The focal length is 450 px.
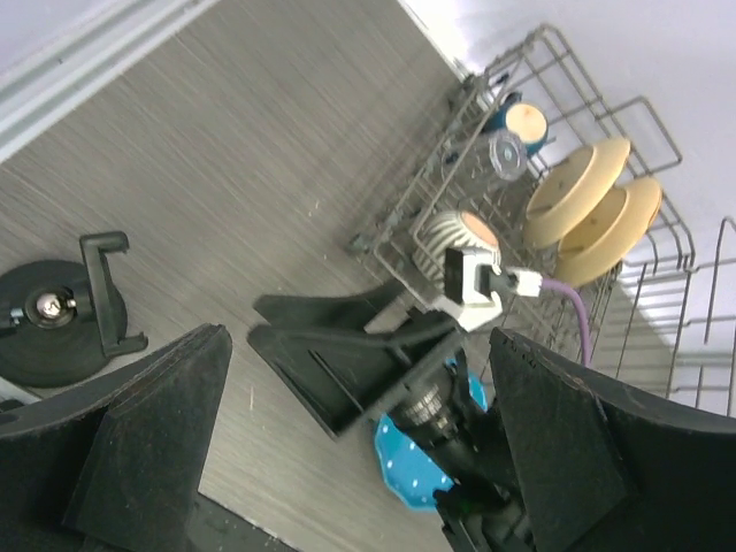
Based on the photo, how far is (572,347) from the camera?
2.630ft

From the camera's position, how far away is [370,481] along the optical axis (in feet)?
1.798

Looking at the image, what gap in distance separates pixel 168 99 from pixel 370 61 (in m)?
0.297

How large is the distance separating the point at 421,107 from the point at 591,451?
0.672 meters

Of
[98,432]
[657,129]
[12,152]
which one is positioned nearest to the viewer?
[98,432]

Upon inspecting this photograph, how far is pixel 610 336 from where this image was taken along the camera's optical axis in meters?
0.878

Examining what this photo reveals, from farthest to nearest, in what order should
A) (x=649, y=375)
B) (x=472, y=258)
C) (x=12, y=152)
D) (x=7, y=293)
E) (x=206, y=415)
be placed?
1. (x=649, y=375)
2. (x=12, y=152)
3. (x=7, y=293)
4. (x=472, y=258)
5. (x=206, y=415)

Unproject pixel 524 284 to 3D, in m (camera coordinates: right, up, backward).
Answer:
(0.110, -0.004, -0.317)

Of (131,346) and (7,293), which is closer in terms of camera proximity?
(131,346)

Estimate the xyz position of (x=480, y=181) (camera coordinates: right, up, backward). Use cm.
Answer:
(14.6, 12.8, -59.5)

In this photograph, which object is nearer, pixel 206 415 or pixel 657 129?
pixel 206 415

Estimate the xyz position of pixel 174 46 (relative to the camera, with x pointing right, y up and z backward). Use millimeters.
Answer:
(-215, 256, -493)

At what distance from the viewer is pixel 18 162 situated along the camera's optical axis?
0.401 metres

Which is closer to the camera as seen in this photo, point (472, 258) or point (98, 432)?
point (98, 432)

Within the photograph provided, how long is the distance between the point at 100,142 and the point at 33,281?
0.150 meters

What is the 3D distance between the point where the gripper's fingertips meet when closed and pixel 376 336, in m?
0.120

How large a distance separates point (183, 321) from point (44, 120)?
0.229 metres

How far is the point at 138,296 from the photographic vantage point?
438 millimetres

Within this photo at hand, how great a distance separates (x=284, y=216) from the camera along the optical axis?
53.7cm

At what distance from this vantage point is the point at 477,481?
1.103ft

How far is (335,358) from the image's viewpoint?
267mm

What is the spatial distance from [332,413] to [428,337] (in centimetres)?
7.3

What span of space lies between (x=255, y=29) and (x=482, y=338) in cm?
52.2

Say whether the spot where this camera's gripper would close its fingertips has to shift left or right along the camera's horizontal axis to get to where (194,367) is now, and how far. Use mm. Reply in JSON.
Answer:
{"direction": "left", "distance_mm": 42}

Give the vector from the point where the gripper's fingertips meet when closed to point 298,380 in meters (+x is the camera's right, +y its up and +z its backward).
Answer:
(-0.038, -0.042, -0.118)

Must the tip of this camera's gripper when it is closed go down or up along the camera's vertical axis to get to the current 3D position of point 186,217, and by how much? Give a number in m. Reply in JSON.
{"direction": "up", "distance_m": 0.082}

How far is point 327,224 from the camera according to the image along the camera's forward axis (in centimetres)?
56.7
